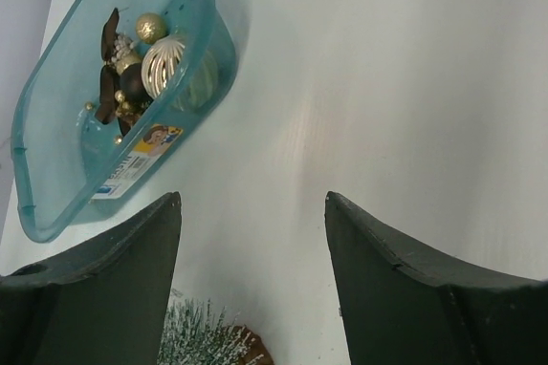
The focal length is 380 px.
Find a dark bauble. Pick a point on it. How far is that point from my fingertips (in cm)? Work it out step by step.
Where the fingertips would meet: pixel (251, 201), depth ≈ 14.9 cm
Dark bauble: pixel (130, 80), depth ≈ 43.4 cm
Ahead = object depth − fingertip depth = 43.4 − 14.9 = 28.5 cm
Right of the fingertips ≈ -14.3 cm
Down from the fingertips ≈ -10.8 cm
Total distance = √(ahead² + right² + down²) = √(28.5² + (-14.3)² + (-10.8)²) = 33.7 cm
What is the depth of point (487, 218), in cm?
23.1
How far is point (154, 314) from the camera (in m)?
0.110
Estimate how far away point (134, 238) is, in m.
0.096
